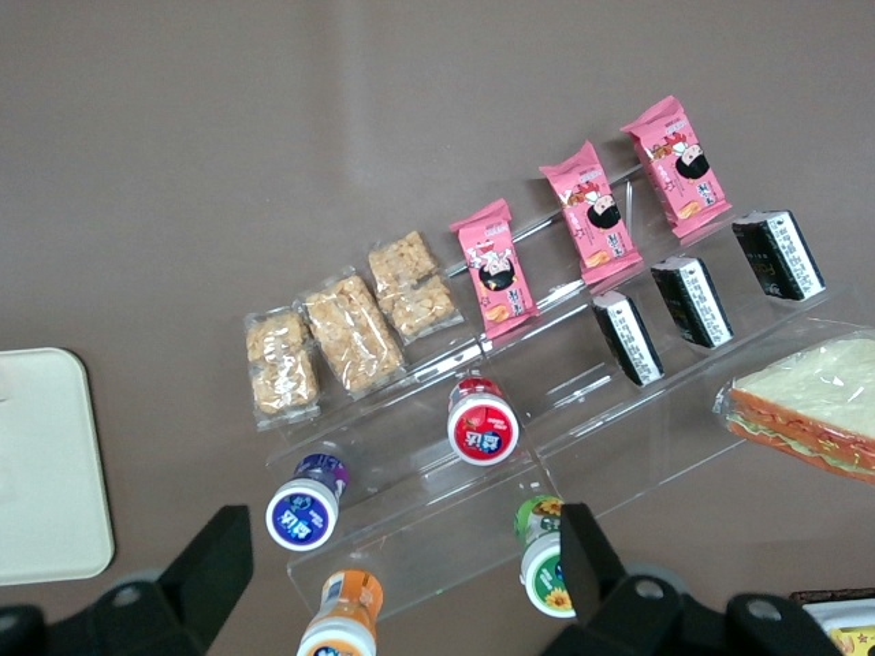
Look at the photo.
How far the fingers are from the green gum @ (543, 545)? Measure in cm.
24.2 cm
